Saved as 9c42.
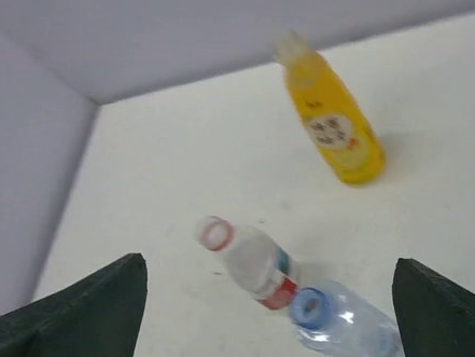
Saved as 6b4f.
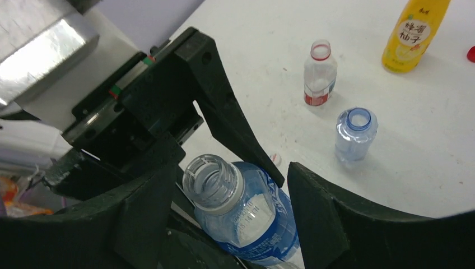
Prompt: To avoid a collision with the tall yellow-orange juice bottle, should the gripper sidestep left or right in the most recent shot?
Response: left

